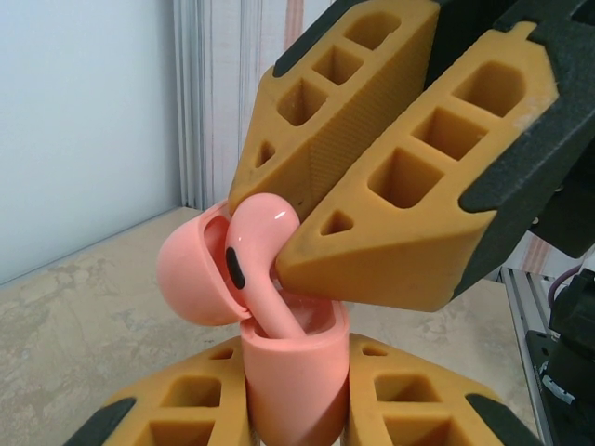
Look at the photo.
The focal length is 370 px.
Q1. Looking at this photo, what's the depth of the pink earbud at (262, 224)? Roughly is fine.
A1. approximately 70 millimetres

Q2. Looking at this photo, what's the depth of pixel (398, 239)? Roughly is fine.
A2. approximately 62 millimetres

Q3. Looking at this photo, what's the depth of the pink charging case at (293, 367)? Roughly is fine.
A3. approximately 63 millimetres

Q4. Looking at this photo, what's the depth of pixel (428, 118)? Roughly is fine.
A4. approximately 69 millimetres

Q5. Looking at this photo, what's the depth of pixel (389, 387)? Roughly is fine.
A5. approximately 71 millimetres

